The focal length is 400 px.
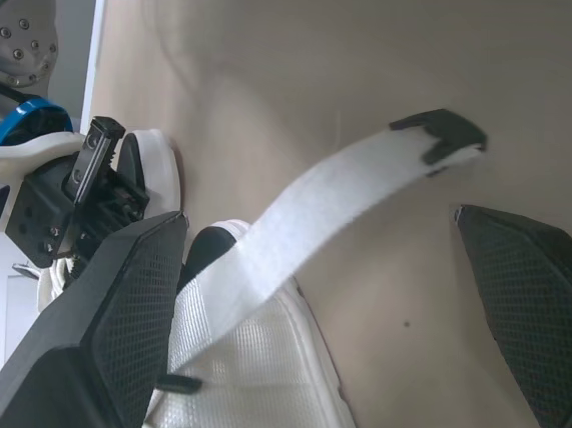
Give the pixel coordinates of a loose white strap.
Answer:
(310,207)

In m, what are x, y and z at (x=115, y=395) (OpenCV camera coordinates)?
(-0.026, 0.028, 0.062)

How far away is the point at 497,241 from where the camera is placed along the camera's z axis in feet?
0.27

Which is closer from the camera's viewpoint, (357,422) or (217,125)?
(357,422)

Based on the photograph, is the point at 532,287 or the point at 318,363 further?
the point at 318,363

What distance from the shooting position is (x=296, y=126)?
14.8 cm

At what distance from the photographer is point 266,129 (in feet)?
0.55

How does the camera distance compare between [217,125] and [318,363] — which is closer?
[318,363]

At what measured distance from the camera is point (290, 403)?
0.387 feet

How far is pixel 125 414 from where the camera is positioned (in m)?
0.07

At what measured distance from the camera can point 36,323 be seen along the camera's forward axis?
0.200 feet

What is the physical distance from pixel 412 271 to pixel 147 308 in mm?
67

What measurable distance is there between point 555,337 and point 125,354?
0.07 metres

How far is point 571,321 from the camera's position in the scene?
0.06m

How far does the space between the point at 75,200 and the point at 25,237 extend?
1.49 inches

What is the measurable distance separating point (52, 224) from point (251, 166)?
0.10 m

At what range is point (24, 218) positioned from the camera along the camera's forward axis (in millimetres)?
202

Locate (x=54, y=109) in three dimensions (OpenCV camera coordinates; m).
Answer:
(-0.128, -0.058, 0.218)
